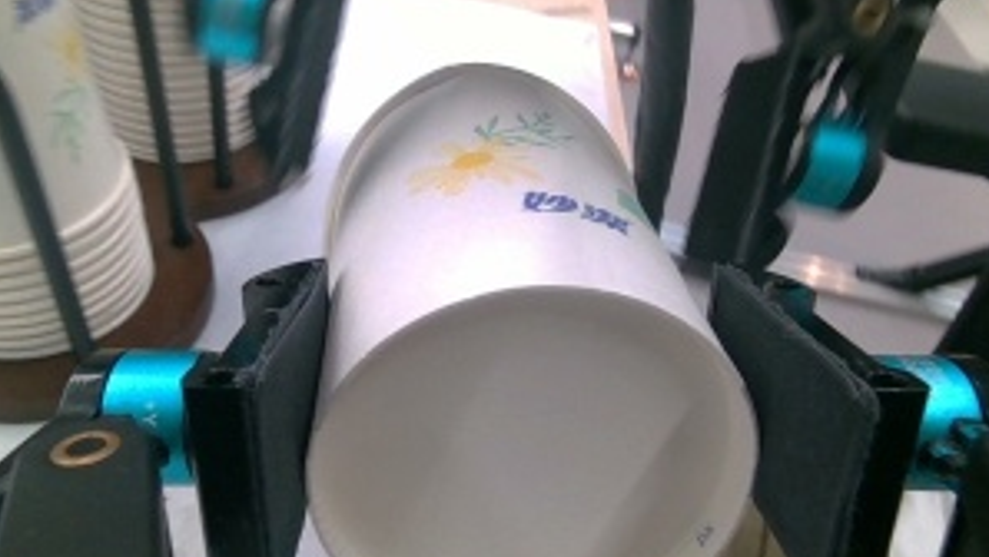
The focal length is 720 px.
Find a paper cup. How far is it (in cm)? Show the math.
Position in the image: (535, 449)
Opposite edges: (309, 466), (675, 271)
Size in pixels = √((675 - 309)² + (466 - 271)²) = 415 px
Real size ≈ 4.8 cm
Distance = focal length × real size / size in pixels = 720 × 4.8 / 415 = 8.3 cm
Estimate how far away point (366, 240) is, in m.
0.10
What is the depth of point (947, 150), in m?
0.34
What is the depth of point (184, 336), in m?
0.25
